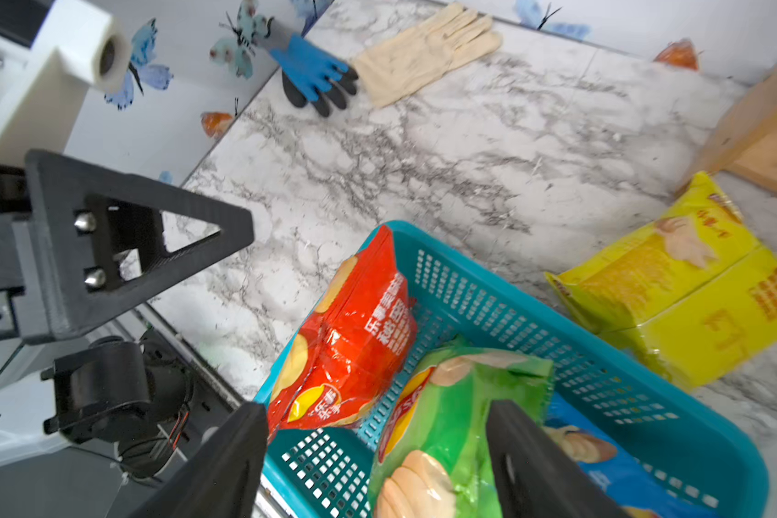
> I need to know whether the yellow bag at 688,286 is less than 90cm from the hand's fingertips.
Yes
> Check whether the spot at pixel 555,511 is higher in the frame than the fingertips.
No
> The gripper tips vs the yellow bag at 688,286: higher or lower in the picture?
Lower
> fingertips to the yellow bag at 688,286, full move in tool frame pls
Right 30.3cm, then down 7.6cm, then forward 18.7cm
